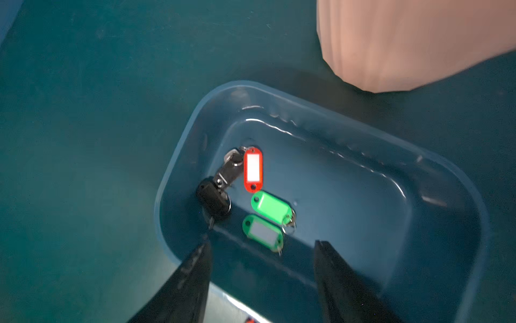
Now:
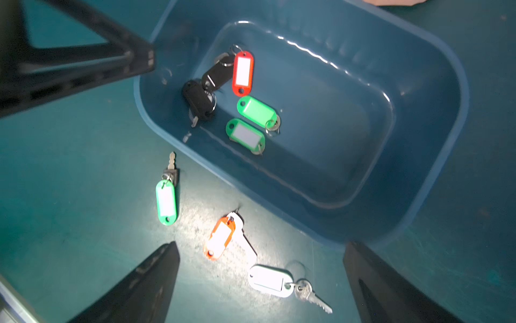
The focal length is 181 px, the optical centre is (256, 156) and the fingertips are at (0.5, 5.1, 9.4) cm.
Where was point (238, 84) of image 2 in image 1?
[250, 181]
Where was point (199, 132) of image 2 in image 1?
[216, 234]
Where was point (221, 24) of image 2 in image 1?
[229, 122]
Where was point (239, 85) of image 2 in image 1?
[251, 182]
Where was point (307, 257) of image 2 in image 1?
out of view
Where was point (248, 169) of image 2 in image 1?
[269, 271]
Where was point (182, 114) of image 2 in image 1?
[197, 217]
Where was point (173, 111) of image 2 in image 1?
[187, 217]
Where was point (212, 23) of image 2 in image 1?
[220, 121]
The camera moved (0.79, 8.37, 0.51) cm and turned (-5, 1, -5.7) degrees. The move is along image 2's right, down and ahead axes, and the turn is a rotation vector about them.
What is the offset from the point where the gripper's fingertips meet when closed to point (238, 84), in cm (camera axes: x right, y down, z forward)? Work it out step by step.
Same point in image 1: (250, 181)
Lens distortion: small, but non-square pixels can throw off triangulation
Estimated depth ~ 20.5 cm
Right of the camera ~ -2.0 cm
Down from the camera ~ -7.5 cm
Offset = (right, down, depth) - fingertips = (-2.0, -7.5, 20.5) - (0.5, 5.1, 9.4) = (-2.5, -12.6, 11.1) cm
Between the fingers? no
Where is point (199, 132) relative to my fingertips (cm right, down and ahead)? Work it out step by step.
Same point in image 1: (216, 234)
Lens distortion: small, but non-square pixels can throw off triangulation
Estimated depth ~ 20.8 cm
Right of the camera ~ -6.5 cm
Down from the camera ~ -2.6 cm
Offset = (right, down, depth) - fingertips = (-6.5, -2.6, 20.8) - (0.5, 5.1, 9.4) = (-7.0, -7.7, 11.4) cm
Between the fingers? no
